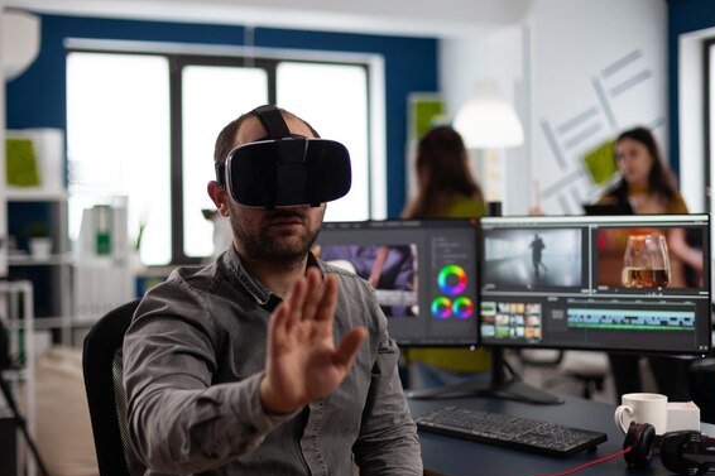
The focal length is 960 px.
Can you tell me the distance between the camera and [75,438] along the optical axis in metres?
4.51

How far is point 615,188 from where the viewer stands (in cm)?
462

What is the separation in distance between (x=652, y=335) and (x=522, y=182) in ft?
12.9

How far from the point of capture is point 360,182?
729 centimetres

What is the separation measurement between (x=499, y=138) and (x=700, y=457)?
314cm

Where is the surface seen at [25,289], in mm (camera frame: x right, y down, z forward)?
(-1483, 232, 4282)

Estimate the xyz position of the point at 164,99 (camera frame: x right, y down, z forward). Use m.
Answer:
(-1.34, -0.97, 6.69)

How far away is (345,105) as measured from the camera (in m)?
7.23

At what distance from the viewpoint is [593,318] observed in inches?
92.5

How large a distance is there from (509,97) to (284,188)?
497 cm

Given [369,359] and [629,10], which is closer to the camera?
[369,359]

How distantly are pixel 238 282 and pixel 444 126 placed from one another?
2.23m

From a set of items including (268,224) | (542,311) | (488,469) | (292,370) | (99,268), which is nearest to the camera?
(292,370)

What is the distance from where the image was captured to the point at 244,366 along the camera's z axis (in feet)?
4.80

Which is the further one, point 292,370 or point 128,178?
point 128,178

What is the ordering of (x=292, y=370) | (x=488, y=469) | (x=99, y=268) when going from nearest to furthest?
(x=292, y=370)
(x=488, y=469)
(x=99, y=268)

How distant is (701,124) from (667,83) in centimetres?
34

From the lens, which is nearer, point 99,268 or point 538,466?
point 538,466

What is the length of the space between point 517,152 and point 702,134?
118 centimetres

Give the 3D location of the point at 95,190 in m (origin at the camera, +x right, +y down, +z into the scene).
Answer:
(-1.76, -0.32, 6.42)

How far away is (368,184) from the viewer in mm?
7291

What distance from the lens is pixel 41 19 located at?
20.2ft

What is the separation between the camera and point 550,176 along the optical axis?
19.2 feet
